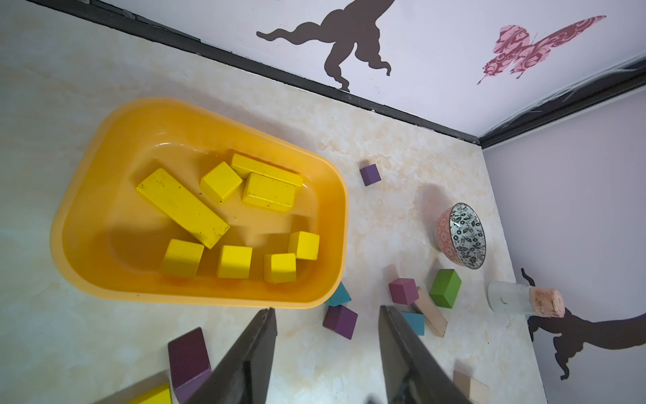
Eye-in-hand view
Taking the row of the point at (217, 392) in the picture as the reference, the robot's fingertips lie above it.
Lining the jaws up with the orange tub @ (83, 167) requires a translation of 18.1cm left and 2.8cm up.
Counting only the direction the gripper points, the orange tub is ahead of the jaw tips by 9.6cm.
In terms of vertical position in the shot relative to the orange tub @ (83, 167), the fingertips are further down.
